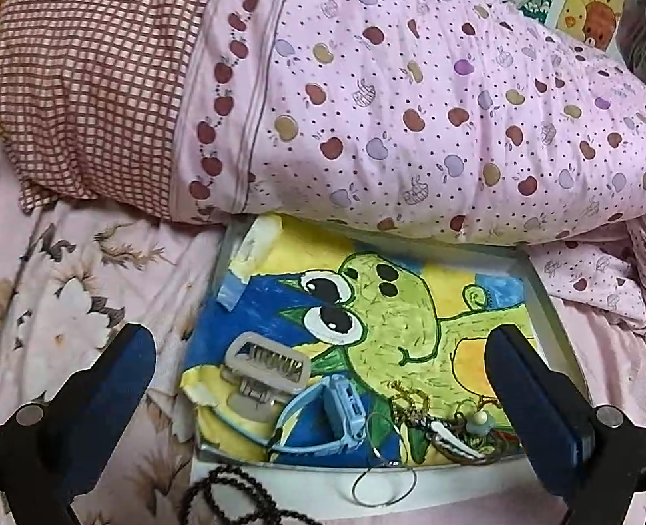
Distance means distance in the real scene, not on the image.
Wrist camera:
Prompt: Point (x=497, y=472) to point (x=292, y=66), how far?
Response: approx. 37.6 cm

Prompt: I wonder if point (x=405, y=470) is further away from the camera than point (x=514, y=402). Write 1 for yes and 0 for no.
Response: 1

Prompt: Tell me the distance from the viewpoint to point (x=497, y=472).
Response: approx. 29.0 cm

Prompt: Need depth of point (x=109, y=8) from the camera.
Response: approx. 26.4 cm

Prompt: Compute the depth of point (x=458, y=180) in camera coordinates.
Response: approx. 33.4 cm

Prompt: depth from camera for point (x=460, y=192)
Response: approx. 34.0 cm

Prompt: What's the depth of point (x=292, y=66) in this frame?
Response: approx. 29.9 cm

